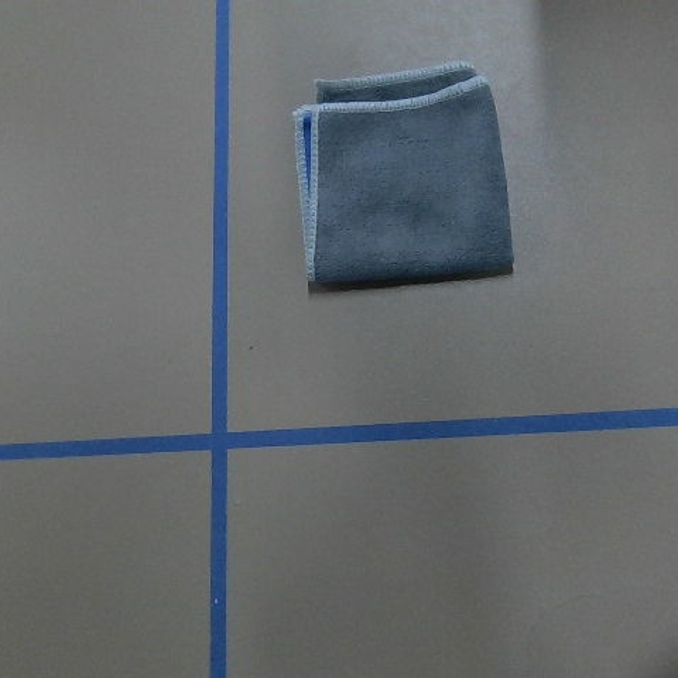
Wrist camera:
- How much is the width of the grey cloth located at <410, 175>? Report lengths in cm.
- Somewhere near 12.7 cm.
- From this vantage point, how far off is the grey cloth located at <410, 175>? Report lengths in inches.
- Roughly 15.9 in from the viewpoint.
